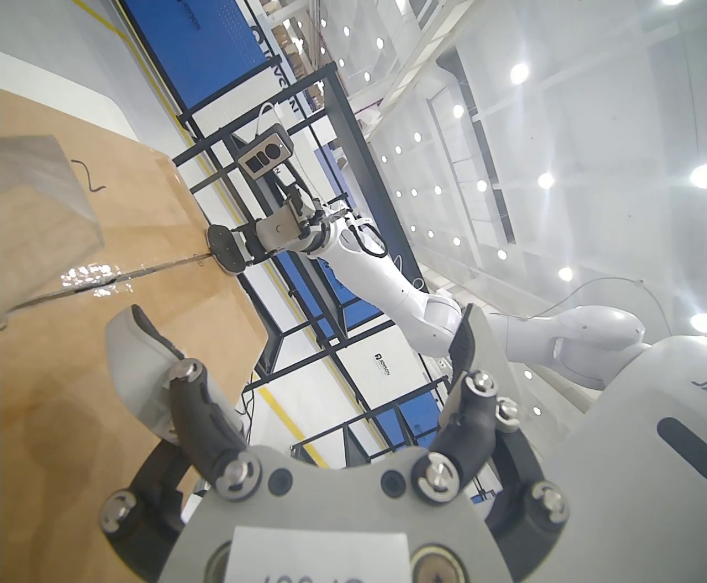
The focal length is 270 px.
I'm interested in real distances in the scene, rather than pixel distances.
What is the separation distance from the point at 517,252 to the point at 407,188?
271.9cm

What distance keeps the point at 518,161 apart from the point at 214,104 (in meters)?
4.726

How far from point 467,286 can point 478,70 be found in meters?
4.101

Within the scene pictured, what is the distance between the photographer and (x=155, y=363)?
8.1 cm

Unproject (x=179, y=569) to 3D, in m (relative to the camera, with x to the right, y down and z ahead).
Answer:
(-0.030, 0.052, 0.045)

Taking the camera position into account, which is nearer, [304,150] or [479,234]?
[304,150]

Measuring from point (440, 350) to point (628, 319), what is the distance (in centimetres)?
29.3

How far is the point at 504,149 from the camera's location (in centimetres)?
443.7

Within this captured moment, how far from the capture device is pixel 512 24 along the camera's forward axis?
338.3 cm

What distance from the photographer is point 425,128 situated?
522.3cm

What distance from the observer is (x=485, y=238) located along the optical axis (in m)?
5.462

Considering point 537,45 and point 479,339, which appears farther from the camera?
point 537,45

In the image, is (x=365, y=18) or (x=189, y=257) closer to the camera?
(x=189, y=257)

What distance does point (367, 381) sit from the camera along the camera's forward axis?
3386mm

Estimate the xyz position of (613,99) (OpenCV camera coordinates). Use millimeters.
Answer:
(3588, -2564, 3033)

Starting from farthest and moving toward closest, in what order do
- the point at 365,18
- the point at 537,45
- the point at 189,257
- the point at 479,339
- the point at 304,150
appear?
the point at 365,18 > the point at 537,45 > the point at 304,150 > the point at 189,257 > the point at 479,339

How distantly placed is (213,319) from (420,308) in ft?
1.270

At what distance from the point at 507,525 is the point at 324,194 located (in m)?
2.975

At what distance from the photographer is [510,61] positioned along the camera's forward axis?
12.048ft

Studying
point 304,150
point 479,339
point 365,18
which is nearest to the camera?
point 479,339

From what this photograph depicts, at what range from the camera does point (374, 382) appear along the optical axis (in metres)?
3.396

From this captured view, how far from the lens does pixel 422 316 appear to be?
51.4cm

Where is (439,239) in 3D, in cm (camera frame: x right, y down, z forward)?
(240.4, -135.3, 623.8)
